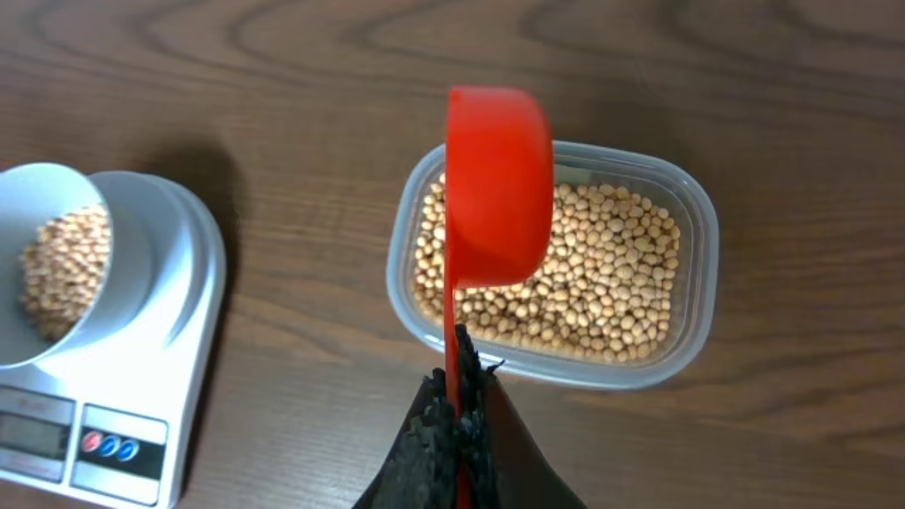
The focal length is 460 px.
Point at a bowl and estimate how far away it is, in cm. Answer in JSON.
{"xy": [45, 190], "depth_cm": 28.6}
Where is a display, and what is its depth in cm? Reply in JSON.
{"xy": [30, 436], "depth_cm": 31.1}
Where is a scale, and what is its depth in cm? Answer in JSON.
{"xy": [99, 402], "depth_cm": 30.4}
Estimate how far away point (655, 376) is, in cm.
21.2
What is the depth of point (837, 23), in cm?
30.3
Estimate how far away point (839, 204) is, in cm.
28.1
